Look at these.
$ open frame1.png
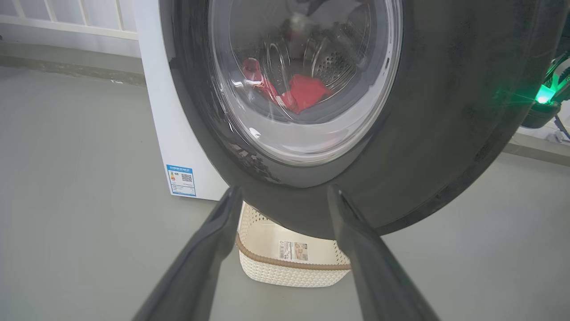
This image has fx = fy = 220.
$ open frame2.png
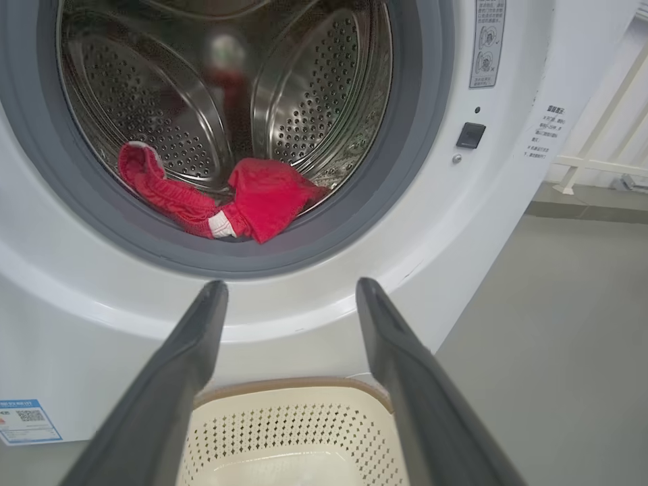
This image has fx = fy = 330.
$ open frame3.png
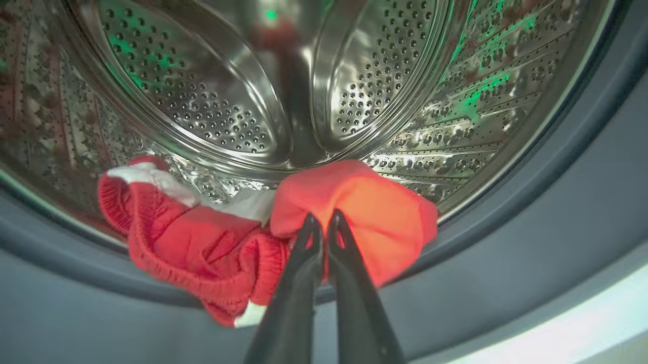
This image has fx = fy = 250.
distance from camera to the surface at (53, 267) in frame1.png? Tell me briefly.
It's 45.1 cm away.
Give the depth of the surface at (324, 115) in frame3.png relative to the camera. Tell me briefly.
Maybe 37.3 cm.
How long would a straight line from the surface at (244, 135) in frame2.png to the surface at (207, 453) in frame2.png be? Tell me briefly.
51.5 cm or so.
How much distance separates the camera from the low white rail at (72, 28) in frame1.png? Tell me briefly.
About 104.8 cm.
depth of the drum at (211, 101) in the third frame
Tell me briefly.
Estimated at 34.3 cm.
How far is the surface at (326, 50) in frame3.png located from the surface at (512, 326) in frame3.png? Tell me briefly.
34.8 cm or so.
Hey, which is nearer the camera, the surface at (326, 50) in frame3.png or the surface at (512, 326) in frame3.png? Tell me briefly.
That would be the surface at (512, 326) in frame3.png.
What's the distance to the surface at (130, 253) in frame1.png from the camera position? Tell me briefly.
Roughly 50.9 cm.
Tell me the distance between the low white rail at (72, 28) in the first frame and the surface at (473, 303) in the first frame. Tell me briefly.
About 200.8 cm apart.
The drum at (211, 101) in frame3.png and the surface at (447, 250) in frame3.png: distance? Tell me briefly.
Around 34.5 cm, point to point.
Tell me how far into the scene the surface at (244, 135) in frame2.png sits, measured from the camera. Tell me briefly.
59.4 cm from the camera.
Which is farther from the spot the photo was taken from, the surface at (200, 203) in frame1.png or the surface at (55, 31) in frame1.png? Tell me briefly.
That's the surface at (55, 31) in frame1.png.
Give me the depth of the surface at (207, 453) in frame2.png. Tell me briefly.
The surface at (207, 453) in frame2.png sits about 41.8 cm away.
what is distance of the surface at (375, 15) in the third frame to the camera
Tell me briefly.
Close to 30.9 cm.
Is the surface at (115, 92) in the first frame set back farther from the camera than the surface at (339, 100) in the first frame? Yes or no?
yes
